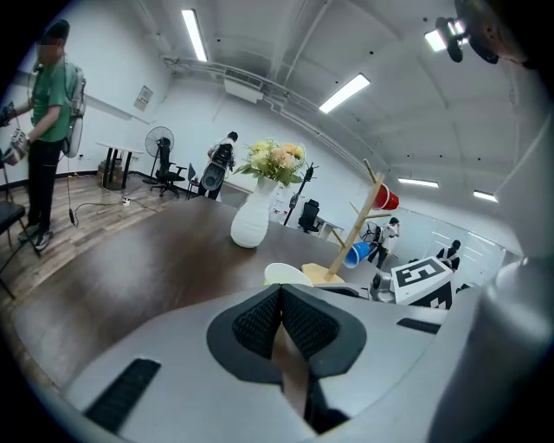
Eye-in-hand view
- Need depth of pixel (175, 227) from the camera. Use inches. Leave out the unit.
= 11.5
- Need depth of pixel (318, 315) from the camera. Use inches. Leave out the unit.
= 2.6
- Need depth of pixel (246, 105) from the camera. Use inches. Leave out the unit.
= 105.3
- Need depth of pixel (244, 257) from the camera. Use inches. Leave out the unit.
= 12.4
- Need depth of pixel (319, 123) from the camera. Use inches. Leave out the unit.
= 118.7
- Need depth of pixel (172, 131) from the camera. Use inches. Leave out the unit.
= 94.0
